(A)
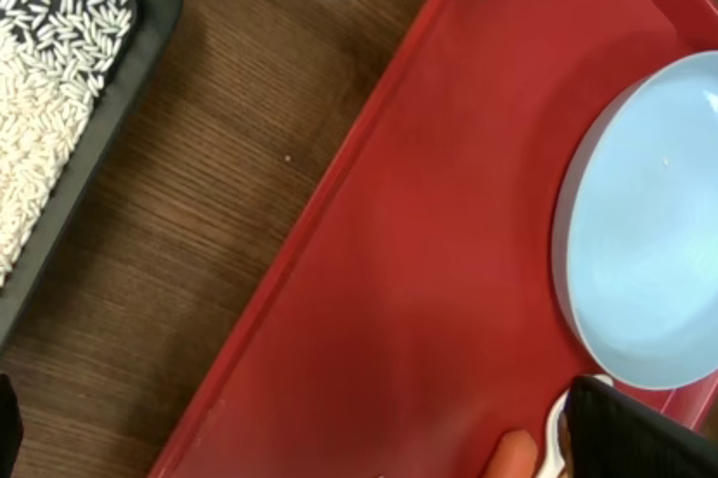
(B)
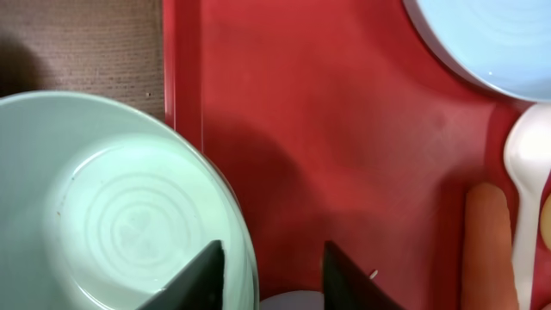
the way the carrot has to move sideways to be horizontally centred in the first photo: left.
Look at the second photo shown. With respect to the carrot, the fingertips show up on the left side of the frame.
